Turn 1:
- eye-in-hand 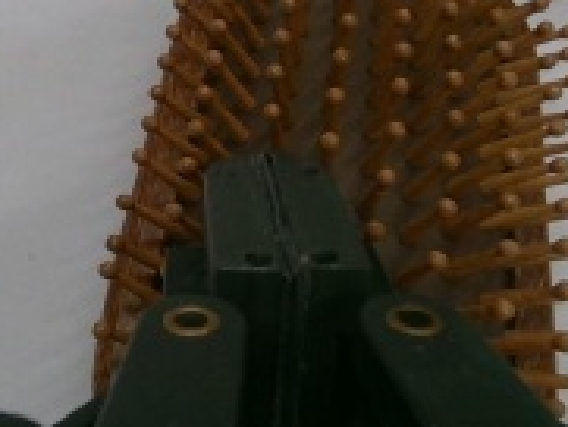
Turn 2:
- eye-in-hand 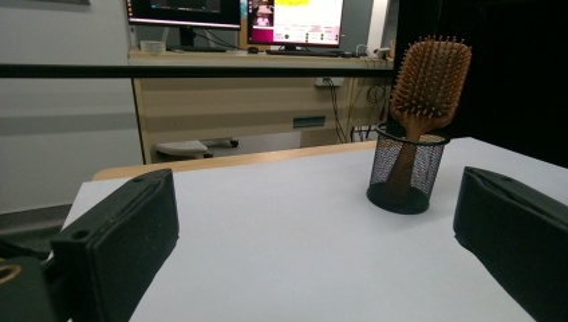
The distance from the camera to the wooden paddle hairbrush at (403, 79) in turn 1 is 0.130 meters.
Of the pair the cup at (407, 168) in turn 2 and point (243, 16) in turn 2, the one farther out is point (243, 16) in turn 2.
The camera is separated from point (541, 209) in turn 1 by 0.112 meters.
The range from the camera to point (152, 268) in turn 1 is 0.106 meters.
